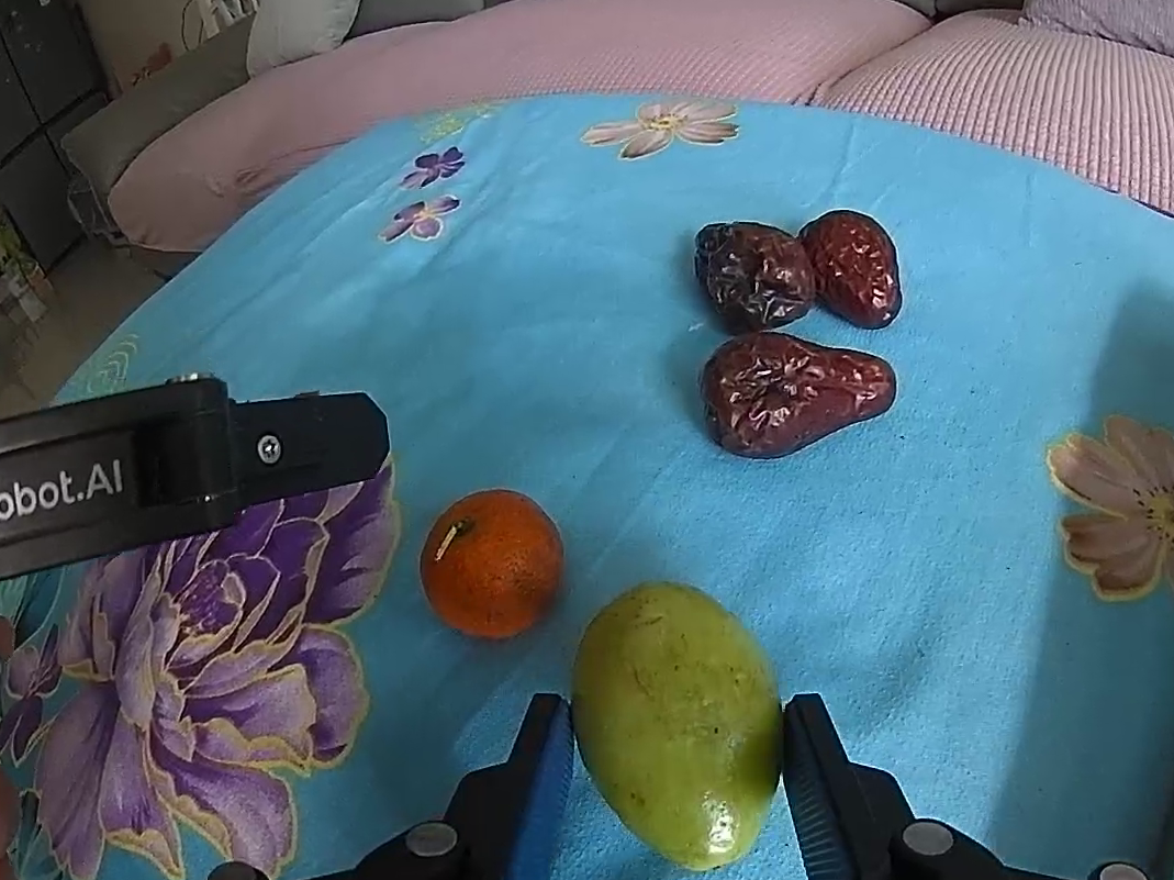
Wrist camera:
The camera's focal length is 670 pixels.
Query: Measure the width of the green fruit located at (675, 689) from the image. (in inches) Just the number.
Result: 1.4
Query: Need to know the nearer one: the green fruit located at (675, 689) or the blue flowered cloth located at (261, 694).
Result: green fruit
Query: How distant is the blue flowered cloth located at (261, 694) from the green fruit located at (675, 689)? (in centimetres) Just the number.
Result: 12.7
